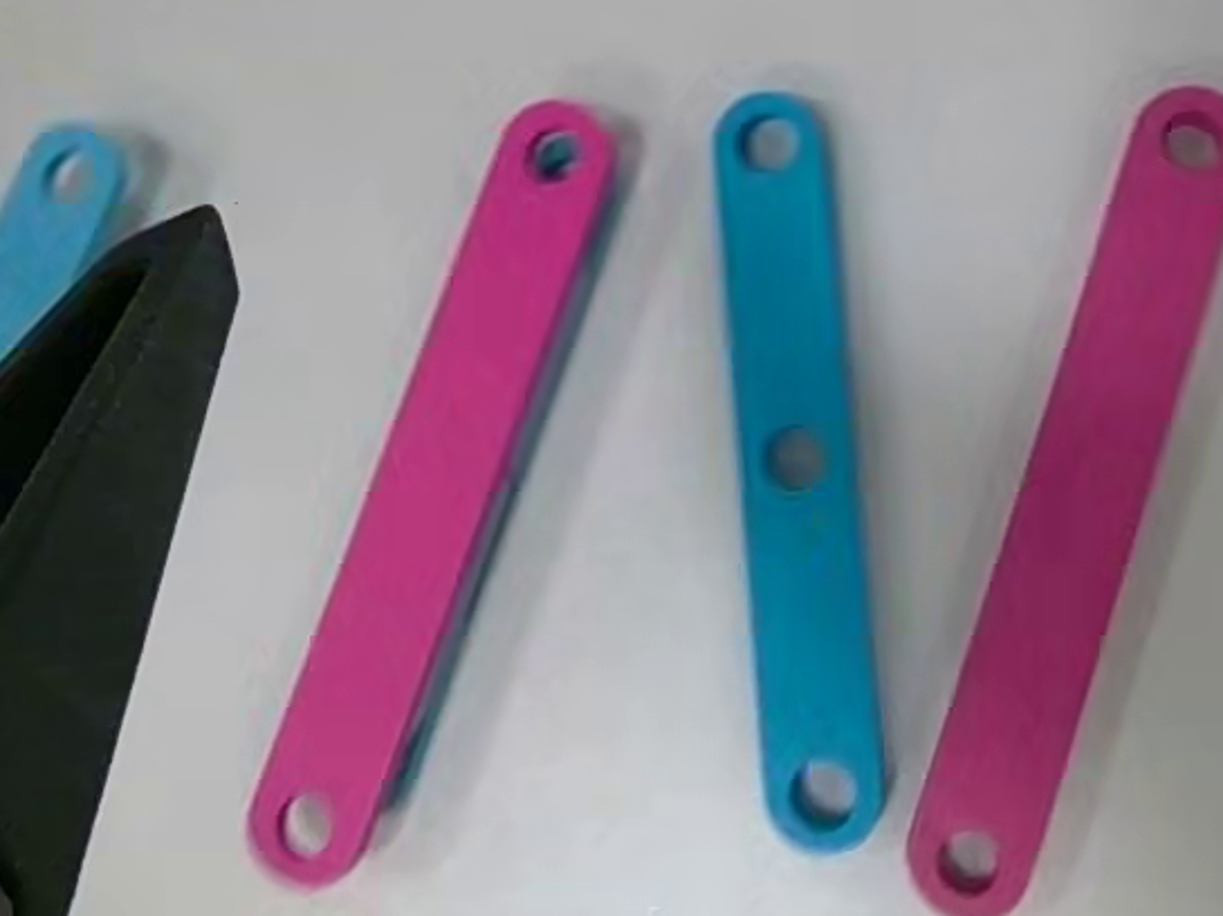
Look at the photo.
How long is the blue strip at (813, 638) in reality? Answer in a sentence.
Judging from the image, the blue strip at (813, 638) is about 12cm long.
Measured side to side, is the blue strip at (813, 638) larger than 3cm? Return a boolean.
False
